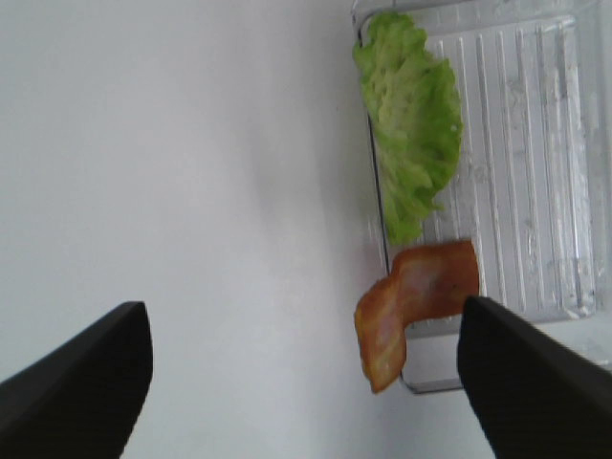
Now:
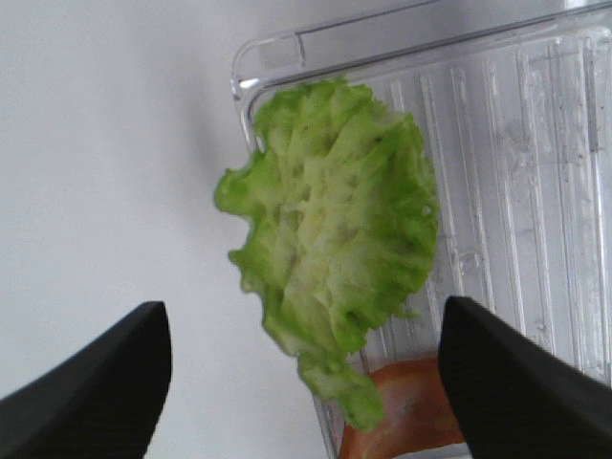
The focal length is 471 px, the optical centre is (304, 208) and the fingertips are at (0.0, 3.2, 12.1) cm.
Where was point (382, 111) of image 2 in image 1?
[430, 57]
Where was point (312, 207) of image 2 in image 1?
[386, 102]
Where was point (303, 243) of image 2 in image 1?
[380, 124]
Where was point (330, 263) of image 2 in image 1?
[389, 154]
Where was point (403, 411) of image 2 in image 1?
[427, 286]
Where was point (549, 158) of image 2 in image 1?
[535, 100]
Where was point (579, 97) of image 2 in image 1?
[554, 61]
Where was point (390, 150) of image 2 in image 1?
[432, 84]
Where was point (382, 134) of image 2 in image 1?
[429, 68]
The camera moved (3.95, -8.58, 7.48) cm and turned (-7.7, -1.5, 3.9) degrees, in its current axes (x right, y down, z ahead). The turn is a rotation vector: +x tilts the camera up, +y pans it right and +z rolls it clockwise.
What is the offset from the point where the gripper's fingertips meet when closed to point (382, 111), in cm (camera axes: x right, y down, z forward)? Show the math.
In image 1: (430, 57)
Lens distortion: small
Corrected for the turn = (430, 57) rotated by (7.7, 1.5, -3.9) degrees = (437, -27)
Shift in y = -27 − 111 = -138 px
Pixels from centre = -27 − 208 = -235 px
Depth = (focal length × move down − pixels from centre × move ahead) ÷ shift = (471 × (-8.58) − (-235) × 7.48) ÷ (-138) = (-4041.18 − (-1757.8)) ÷ (-138) = -2283.38 ÷ (-138) = 16.5 cm
Right of the camera = (x − centre x) × depth ÷ focal length = (382 − 304) × 16.5 ÷ 471 = 2.7 cm
Down from the camera = (y − centre y) × depth ÷ focal length = (111 − 208) × 16.5 ÷ 471 = -3.4 cm
From the fingertips = (right, down, depth) − fingertips = (2.7, -3.4, 16.5) − (0.0, 3.2, 12.1) = (2.7, -6.6, 4.4) cm
Between the fingers? no
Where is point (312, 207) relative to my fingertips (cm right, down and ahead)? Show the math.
In image 1: (386, 102)
Lens distortion: small
Corrected for the turn = (386, 102) rotated by (7.7, 1.5, -3.9) degrees = (392, 26)
Shift in y = 26 − 207 = -181 px
Pixels from centre = 26 − 208 = -182 px
Depth = (focal length × move down − pixels from centre × move ahead) ÷ shift = (471 × (-8.58) − (-182) × 7.48) ÷ (-181) = (-4041.18 − (-1361.36)) ÷ (-181) = -2679.82 ÷ (-181) = 14.8 cm
Right of the camera = (x − centre x) × depth ÷ focal length = (312 − 304) × 14.8 ÷ 471 = 0.3 cm
Down from the camera = (y − centre y) × depth ÷ focal length = (207 − 208) × 14.8 ÷ 471 = 0.0 cm
From the fingertips = (right, down, depth) − fingertips = (0.3, 0.0, 14.8) − (0.0, 3.2, 12.1) = (0.3, -3.2, 2.7) cm
Between the fingers? no
